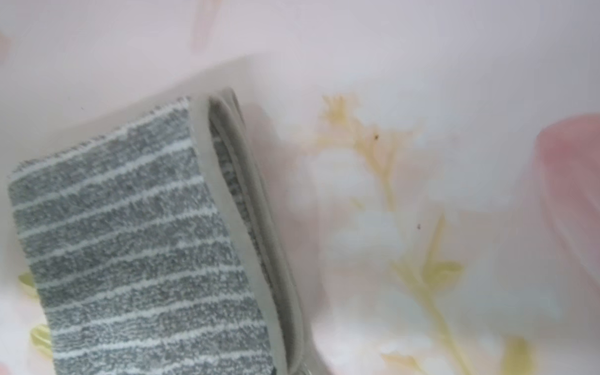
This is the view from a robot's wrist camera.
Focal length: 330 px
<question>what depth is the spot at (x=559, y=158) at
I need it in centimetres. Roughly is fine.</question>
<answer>15cm or so.</answer>
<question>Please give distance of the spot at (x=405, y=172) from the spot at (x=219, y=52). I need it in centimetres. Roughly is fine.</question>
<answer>Straight line: 10cm.</answer>
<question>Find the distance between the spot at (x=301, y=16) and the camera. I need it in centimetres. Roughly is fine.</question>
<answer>16cm, roughly.</answer>
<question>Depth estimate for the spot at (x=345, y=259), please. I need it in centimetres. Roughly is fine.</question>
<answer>Roughly 16cm from the viewpoint.</answer>
